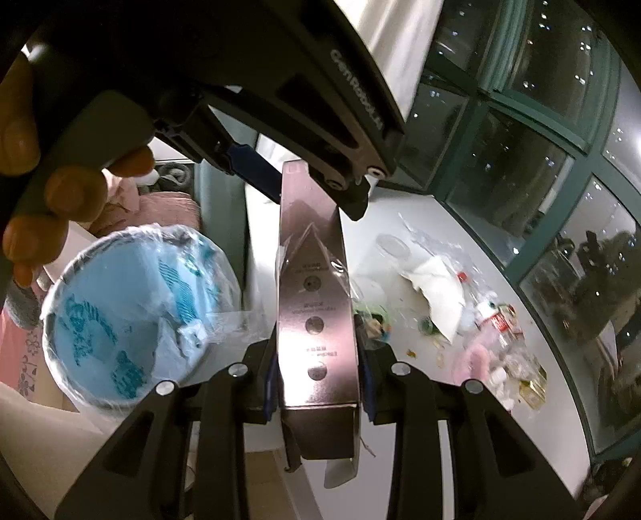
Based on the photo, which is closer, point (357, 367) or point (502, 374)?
point (357, 367)

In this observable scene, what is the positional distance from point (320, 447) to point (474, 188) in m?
1.025

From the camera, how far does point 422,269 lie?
51.0 cm

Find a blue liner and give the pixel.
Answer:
(132, 320)

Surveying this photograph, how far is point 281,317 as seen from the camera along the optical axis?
0.096 m

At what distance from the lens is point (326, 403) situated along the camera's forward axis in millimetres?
79

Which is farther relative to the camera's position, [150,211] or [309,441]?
[150,211]

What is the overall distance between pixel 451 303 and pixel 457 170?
2.411 ft

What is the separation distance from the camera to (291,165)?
150mm

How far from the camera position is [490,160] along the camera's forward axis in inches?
27.48

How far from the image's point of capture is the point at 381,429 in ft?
0.916

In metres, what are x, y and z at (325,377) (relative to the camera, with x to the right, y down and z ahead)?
(0.003, 0.041, 0.084)

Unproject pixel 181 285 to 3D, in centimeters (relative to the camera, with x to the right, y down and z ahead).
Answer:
(-20.6, 3.0, 33.2)

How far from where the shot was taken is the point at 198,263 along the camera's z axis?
12.27 inches

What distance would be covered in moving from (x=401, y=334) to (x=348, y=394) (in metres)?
0.369

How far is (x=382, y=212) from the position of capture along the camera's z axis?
74.1cm

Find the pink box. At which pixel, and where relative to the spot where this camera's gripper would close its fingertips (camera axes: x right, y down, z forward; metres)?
(317, 304), offset (-0.001, -0.021, -0.032)

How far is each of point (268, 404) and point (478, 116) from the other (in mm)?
1103

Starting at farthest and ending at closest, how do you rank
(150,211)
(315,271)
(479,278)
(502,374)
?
(479,278), (150,211), (502,374), (315,271)
